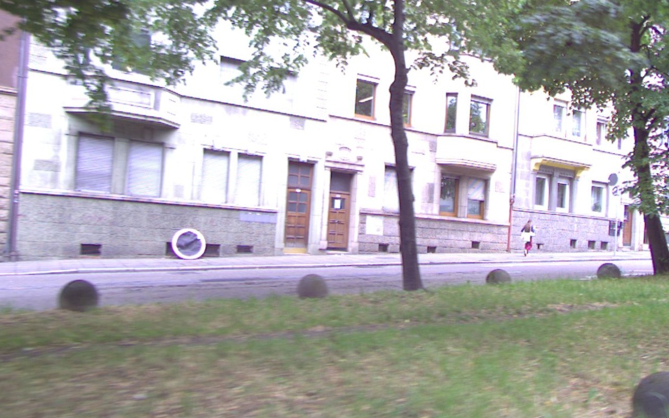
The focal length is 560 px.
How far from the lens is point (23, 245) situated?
51.3 feet

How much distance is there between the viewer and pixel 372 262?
18.3 m

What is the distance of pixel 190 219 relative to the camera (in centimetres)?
1790

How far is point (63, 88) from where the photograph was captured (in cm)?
1609

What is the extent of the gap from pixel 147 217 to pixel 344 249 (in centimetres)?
722

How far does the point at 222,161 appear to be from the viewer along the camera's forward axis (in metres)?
18.6

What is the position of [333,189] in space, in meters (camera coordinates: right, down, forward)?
(-0.05, -0.70, 20.71)

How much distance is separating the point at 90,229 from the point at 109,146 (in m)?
2.45

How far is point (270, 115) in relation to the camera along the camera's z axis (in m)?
19.2

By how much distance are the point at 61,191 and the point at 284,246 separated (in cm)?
732

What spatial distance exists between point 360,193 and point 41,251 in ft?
35.1

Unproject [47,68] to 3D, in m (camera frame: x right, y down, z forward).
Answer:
(-8.05, -3.79, 15.85)

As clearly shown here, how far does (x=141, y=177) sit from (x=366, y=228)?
8.29 metres

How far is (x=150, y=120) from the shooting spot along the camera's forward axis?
1715 centimetres

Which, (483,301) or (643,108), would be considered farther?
(643,108)

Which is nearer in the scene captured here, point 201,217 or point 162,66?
point 162,66

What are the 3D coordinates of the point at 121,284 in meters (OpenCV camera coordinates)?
(-4.01, 1.37, 10.62)

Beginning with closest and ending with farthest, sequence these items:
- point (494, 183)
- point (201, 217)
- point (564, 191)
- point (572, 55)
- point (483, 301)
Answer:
point (572, 55) → point (483, 301) → point (201, 217) → point (494, 183) → point (564, 191)

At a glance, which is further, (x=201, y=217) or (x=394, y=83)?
(x=201, y=217)

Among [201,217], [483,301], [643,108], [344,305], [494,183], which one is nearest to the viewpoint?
[344,305]

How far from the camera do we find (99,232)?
1657 centimetres

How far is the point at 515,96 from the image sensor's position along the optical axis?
25.0m

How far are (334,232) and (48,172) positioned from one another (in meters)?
9.64
